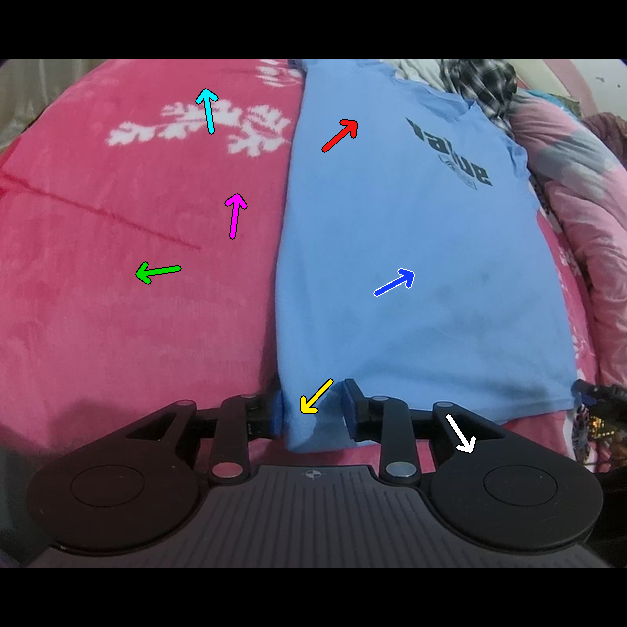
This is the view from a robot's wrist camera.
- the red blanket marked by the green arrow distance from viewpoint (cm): 12.1
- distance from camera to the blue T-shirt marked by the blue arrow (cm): 19.0
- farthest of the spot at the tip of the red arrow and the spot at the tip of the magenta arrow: spot at the tip of the red arrow
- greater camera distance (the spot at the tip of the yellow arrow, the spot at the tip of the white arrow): spot at the tip of the yellow arrow
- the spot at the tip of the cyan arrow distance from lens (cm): 17.3
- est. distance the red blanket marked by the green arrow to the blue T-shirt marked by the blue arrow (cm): 16.4
